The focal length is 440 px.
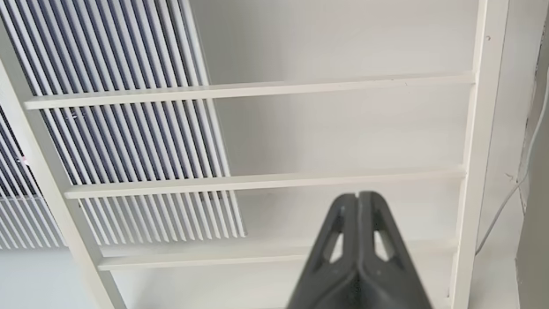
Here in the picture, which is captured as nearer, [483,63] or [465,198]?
[483,63]

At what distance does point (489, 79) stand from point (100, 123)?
31.44 inches

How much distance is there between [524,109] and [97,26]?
949mm

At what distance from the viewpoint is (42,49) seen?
37.38 inches

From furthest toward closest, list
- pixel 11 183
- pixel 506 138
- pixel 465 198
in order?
pixel 11 183 > pixel 506 138 > pixel 465 198

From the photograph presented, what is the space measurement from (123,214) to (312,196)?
0.48 meters

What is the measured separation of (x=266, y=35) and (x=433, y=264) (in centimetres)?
69.9

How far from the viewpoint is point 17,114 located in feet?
2.91

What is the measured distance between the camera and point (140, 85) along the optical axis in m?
0.97

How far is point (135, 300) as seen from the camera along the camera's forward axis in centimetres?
125.3

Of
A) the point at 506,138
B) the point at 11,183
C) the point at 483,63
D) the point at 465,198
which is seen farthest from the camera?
the point at 11,183

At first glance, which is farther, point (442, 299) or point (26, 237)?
point (26, 237)

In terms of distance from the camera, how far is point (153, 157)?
1.04 m

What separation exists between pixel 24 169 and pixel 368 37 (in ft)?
3.19

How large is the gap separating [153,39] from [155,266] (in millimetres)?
539

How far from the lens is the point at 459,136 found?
104.0cm

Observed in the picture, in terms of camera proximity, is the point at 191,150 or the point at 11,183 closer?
the point at 191,150

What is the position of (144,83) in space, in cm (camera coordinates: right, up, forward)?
(-26.8, 14.8, 96.5)

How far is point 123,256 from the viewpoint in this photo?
1.23 m

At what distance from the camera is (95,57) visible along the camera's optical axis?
3.106 ft

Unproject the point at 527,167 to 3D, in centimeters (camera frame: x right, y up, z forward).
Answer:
(59.1, -2.9, 93.6)

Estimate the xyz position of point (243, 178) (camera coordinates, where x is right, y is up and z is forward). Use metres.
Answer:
(-0.061, -0.050, 0.897)

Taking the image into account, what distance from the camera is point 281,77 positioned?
1.04 m
